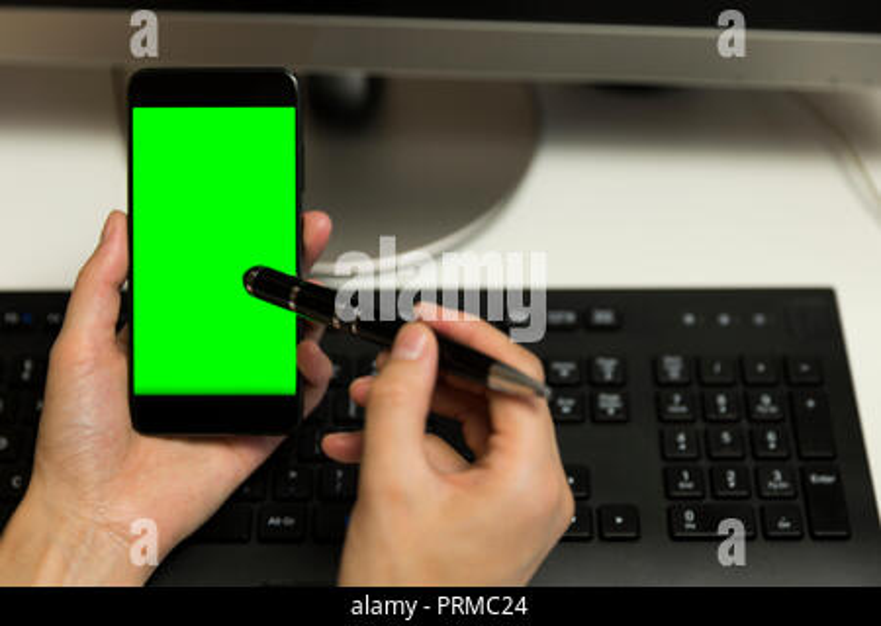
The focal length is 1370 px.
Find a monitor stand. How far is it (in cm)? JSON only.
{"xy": [412, 161], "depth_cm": 70.8}
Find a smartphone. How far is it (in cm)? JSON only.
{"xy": [210, 249], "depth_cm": 58.8}
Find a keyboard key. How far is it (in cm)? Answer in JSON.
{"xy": [707, 521], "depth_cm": 58.7}
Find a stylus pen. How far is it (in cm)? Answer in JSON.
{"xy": [382, 329], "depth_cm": 53.6}
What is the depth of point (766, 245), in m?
0.684
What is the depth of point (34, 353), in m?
0.619
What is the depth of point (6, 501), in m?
0.592
